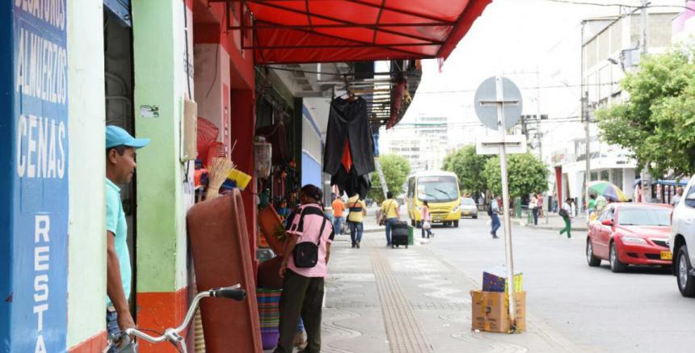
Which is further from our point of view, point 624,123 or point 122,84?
point 624,123

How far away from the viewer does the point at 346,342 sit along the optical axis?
373 inches

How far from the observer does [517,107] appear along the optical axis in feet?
34.8

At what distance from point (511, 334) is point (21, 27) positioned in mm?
7989

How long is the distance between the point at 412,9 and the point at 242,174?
258 cm

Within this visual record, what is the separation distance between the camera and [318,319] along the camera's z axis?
28.0 feet

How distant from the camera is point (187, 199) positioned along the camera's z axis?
6359 mm

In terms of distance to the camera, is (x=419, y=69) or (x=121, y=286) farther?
(x=419, y=69)

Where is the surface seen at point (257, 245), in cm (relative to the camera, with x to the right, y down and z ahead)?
(-115, 87, 1101)

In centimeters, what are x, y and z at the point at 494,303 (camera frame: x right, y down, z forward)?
(170, 147, 1004)

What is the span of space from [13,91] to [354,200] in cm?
2233

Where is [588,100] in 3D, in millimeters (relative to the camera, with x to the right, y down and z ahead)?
(15447, -4864, 55469)

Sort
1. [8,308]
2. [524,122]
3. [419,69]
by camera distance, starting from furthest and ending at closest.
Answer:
[524,122] > [419,69] > [8,308]

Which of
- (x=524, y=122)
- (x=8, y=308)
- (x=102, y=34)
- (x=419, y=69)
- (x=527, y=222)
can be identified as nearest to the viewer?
(x=8, y=308)

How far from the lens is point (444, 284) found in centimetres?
1552

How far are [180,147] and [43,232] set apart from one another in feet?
9.78

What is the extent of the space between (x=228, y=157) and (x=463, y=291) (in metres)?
6.98

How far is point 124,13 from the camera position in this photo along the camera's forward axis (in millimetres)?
5891

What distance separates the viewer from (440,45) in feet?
33.3

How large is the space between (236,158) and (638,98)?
20.1 metres

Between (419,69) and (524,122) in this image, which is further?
(524,122)

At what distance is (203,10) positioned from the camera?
759 cm

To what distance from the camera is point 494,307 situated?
32.9 ft
